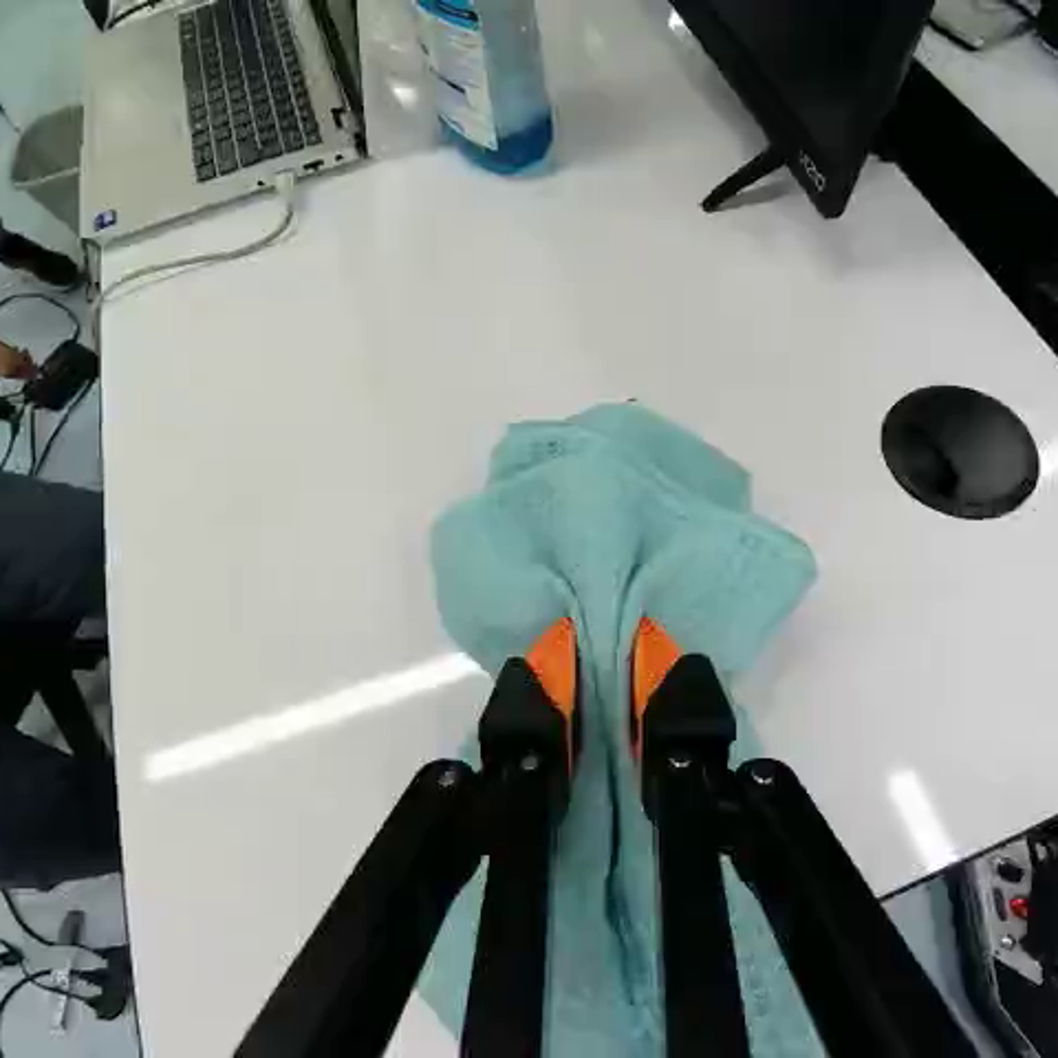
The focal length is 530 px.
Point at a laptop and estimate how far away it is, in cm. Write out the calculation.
Position in the image: (254, 98)
Edge pixels: (83, 138), (336, 70)
Size in pixels = sqrt((336 - 83)^2 + (138 - 70)^2) = 262 px
Real size: about 22.3 cm
Depth = focal length * real size / size in pixels = 530 * 22.3 / 262 = 45.1 cm
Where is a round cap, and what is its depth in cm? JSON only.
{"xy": [959, 450], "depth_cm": 30.8}
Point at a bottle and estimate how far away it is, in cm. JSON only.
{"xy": [488, 84], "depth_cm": 34.4}
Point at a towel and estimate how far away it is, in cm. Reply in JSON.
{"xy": [717, 578], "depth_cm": 18.9}
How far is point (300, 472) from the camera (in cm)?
31.9
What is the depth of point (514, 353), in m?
0.35
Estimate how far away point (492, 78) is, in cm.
34.3
